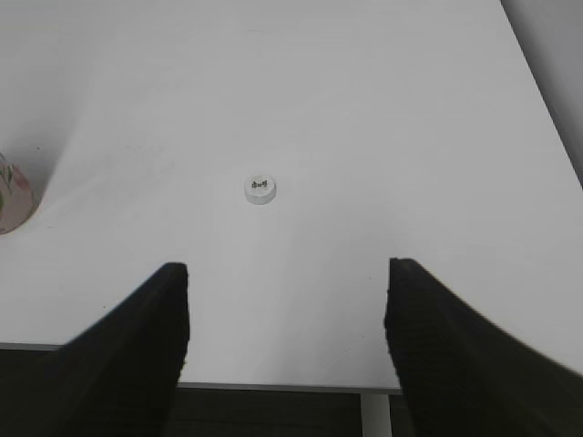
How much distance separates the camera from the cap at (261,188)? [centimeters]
Somewhere near 41.8 centimetres.
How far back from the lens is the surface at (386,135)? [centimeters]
I'd say 47.4 centimetres.
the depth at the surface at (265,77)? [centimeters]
It's roughly 53.1 centimetres from the lens.
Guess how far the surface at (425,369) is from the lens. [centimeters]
It's 9.4 centimetres away.
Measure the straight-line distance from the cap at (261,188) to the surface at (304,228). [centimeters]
That's roughly 5.5 centimetres.
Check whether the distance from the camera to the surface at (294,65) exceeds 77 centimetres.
no
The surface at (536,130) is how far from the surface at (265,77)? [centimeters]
roughly 30.3 centimetres
